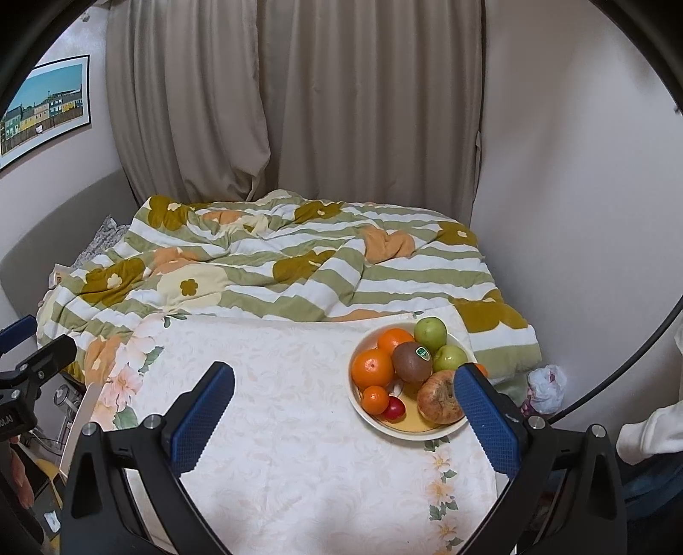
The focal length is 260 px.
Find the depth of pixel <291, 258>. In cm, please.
about 88.3 centimeters
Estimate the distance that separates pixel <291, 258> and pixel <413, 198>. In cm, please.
about 91.6 centimeters
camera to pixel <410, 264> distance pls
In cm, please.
about 91.6 centimeters
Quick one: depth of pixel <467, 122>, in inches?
about 41.1 inches
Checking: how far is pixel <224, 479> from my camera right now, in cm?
about 24.9 centimeters
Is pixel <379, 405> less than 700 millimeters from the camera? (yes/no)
yes
